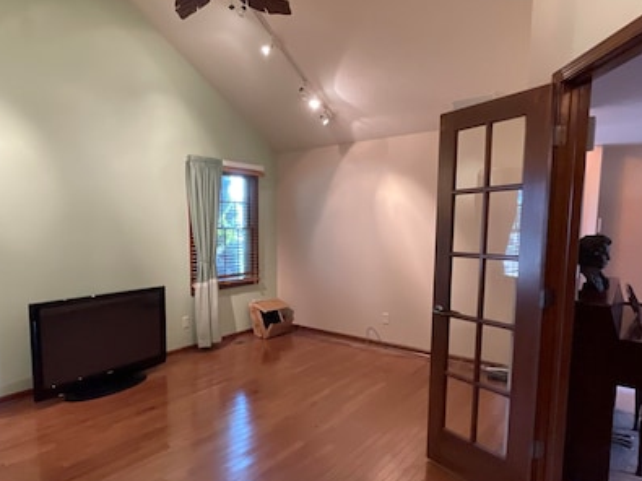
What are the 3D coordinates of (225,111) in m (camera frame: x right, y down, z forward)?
(-1.16, -1.50, 5.15)

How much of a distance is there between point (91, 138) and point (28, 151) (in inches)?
22.5

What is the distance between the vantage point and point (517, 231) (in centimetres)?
240

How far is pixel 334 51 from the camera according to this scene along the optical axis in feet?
13.2

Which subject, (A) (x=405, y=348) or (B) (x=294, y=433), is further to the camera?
(A) (x=405, y=348)

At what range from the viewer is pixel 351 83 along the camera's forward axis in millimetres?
4367

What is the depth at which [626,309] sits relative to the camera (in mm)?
3157

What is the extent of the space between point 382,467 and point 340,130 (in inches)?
146

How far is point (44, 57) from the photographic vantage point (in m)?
3.44

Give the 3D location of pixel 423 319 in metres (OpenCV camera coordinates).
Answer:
(1.07, 0.87, 4.83)

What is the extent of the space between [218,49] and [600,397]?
4.17m

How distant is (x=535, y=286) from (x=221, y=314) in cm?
382

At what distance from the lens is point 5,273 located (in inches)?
125

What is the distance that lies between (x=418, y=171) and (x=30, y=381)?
4.20 metres

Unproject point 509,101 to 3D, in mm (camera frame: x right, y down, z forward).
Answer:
(891, -661, 2299)

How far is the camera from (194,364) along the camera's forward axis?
4264 millimetres

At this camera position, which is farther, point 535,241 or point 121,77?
point 121,77

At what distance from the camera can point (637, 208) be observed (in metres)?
5.57

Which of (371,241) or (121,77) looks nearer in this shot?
(121,77)

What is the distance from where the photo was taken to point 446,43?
3626 mm

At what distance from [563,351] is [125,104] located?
3978 mm

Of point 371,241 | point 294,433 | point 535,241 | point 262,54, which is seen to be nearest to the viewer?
point 535,241

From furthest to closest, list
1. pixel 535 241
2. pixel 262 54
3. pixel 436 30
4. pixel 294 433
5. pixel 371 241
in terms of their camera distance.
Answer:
pixel 371 241, pixel 262 54, pixel 436 30, pixel 294 433, pixel 535 241
